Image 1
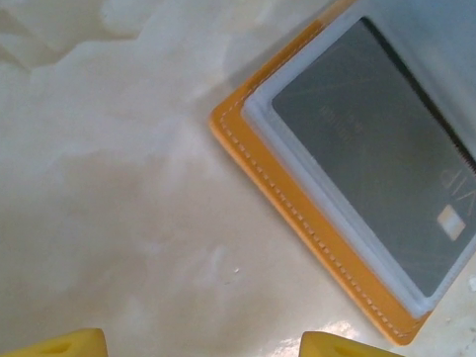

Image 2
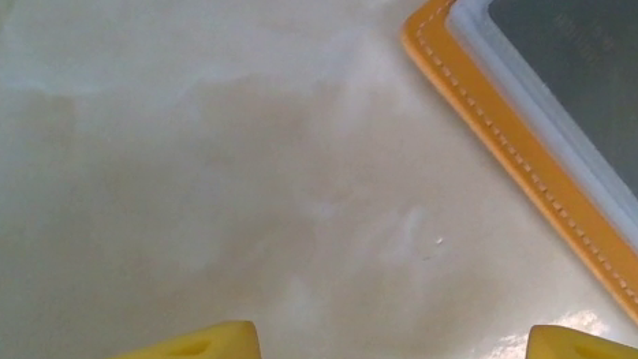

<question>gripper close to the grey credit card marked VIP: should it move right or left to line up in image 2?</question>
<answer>right</answer>
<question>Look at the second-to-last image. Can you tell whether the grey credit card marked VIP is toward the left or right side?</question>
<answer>right</answer>
